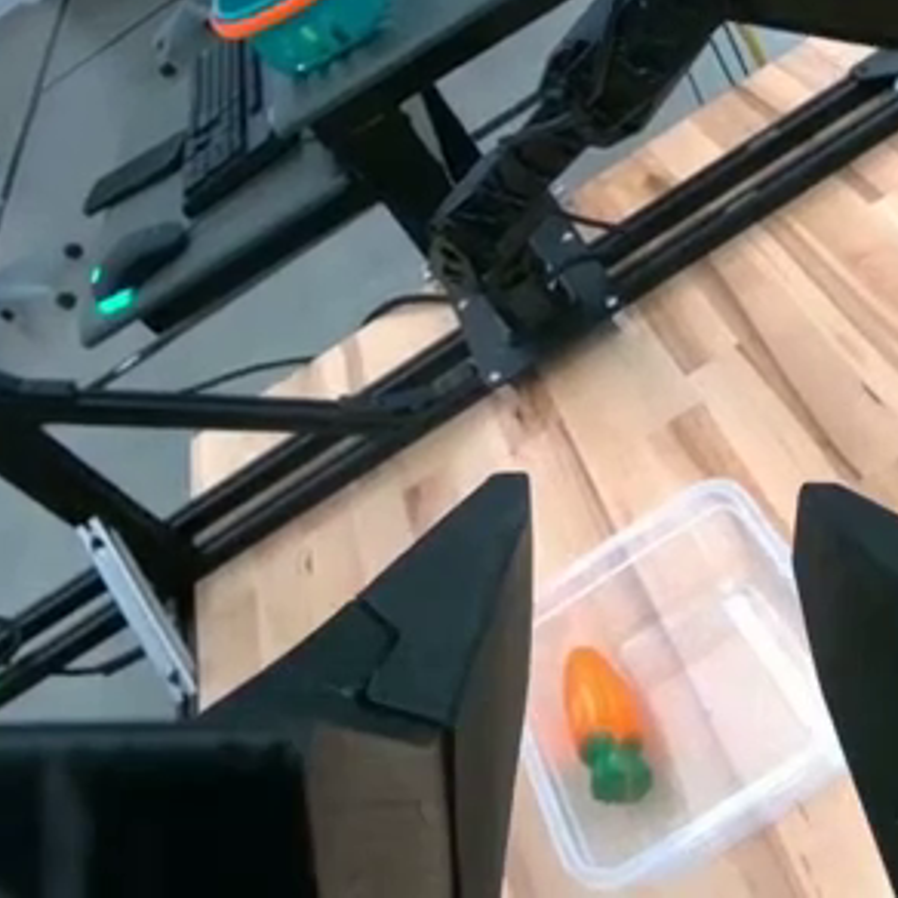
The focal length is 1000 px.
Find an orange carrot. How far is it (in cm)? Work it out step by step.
Position in the image: (607, 718)
Edge pixels: (594, 651), (617, 800)
Apparent size = √((617 − 594)² + (800 − 651)²) = 151 px
True size ≈ 8.3 cm
Depth = focal length × true size ÷ apparent size = 1000 × 8.3 ÷ 151 = 55.0 cm
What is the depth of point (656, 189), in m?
0.877
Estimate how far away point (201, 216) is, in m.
1.137
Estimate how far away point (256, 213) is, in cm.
108.7
